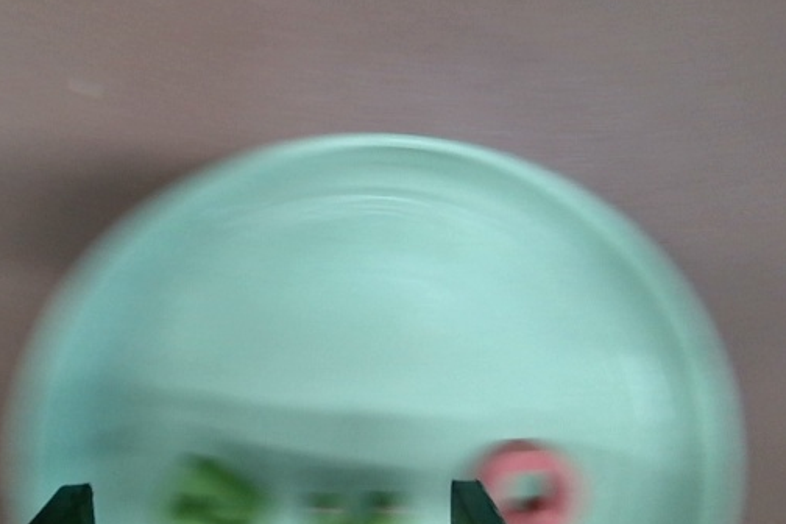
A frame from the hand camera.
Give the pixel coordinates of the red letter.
[526, 496]

